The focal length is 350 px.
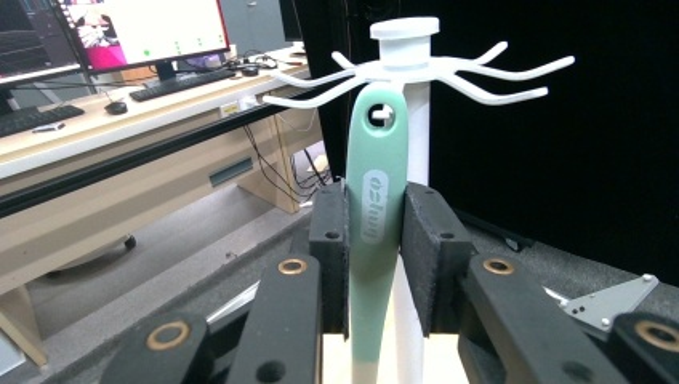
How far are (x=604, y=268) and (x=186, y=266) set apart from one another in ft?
5.666

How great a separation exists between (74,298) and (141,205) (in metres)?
0.605

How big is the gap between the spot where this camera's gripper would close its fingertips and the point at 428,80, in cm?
6.8

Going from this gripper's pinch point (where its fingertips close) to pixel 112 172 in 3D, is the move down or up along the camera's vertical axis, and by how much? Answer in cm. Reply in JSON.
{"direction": "up", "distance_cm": 6.2}

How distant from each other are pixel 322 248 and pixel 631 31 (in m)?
1.098

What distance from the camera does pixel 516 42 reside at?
100.8 cm

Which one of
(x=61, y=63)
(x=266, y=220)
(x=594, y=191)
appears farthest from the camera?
(x=266, y=220)

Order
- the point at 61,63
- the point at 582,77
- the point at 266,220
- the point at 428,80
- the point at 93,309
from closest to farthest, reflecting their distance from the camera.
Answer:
the point at 428,80
the point at 582,77
the point at 61,63
the point at 93,309
the point at 266,220

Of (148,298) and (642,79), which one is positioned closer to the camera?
(642,79)

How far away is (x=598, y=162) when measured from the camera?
3.368 feet

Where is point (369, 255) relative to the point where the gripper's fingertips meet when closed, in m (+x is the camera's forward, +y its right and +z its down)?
(0.012, 0.001, 0.015)

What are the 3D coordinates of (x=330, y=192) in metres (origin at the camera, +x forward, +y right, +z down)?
(0.103, -0.003, 0.000)

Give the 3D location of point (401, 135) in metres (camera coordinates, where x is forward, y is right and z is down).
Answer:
(0.095, 0.017, -0.016)

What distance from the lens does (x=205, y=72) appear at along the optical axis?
5.425 feet

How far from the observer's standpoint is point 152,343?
0.057 meters

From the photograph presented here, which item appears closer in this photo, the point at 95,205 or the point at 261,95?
the point at 95,205

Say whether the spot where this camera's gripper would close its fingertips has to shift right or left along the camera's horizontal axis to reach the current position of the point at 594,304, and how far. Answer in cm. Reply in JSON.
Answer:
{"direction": "right", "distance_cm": 23.4}

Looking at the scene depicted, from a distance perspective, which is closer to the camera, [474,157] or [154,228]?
[474,157]

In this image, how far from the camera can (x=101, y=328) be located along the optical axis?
1.350 metres

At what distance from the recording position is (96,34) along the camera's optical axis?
4.338 feet

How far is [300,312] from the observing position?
0.061m

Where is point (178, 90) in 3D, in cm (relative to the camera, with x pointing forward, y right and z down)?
(145.8, -67.9, -43.0)

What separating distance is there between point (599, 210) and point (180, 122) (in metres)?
1.495

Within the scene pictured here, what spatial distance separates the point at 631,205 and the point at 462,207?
57.9 centimetres

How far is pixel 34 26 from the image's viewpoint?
1.243 meters

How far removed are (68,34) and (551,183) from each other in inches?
70.73

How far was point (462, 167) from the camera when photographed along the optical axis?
4.532 ft
